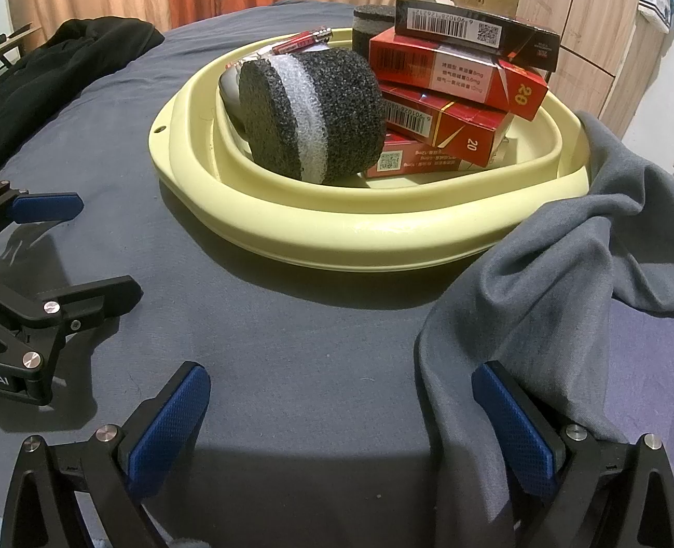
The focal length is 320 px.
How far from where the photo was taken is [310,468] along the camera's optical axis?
0.104 m

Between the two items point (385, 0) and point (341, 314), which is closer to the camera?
point (341, 314)

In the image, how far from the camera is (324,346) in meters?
0.134

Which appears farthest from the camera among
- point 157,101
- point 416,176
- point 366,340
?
point 157,101

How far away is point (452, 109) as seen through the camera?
155 mm

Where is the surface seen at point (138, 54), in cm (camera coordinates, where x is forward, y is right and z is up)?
(42.7, -38.9, 42.2)

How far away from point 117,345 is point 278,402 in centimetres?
8.9

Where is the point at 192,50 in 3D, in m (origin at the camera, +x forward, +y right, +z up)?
(0.355, -0.215, 0.327)

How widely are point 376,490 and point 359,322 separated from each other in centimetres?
7.2

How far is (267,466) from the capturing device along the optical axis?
104 mm

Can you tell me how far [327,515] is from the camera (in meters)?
0.093

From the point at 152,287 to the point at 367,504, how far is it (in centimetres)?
14.2

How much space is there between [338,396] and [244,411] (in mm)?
38

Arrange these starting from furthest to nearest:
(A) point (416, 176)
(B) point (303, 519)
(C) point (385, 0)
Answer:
1. (C) point (385, 0)
2. (A) point (416, 176)
3. (B) point (303, 519)

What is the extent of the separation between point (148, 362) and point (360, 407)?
0.097m

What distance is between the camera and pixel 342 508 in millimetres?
94

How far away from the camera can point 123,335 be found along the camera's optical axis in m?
0.134

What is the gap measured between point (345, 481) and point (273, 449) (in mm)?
29

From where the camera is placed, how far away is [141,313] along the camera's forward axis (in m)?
0.141

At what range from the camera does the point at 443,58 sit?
0.144 meters

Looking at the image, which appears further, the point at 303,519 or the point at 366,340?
the point at 366,340

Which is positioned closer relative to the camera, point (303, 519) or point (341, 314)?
point (303, 519)

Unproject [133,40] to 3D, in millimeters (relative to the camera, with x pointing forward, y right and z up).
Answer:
(409, -403, 453)
